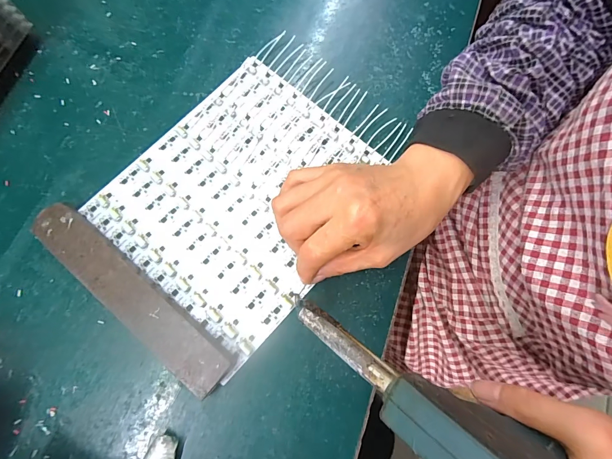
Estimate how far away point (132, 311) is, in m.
0.256
